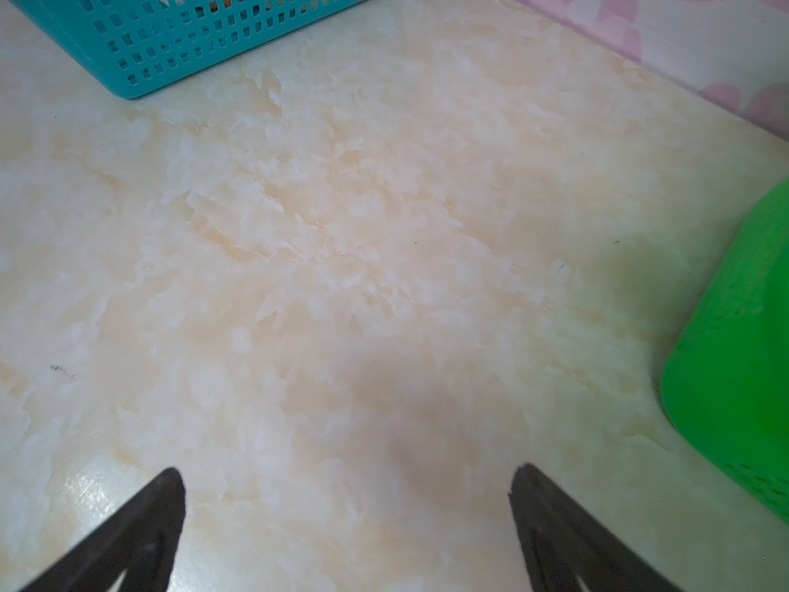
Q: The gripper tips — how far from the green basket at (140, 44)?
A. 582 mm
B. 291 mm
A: B.
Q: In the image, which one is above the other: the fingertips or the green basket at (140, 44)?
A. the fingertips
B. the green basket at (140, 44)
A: B.
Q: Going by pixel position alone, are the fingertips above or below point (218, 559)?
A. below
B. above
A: B.
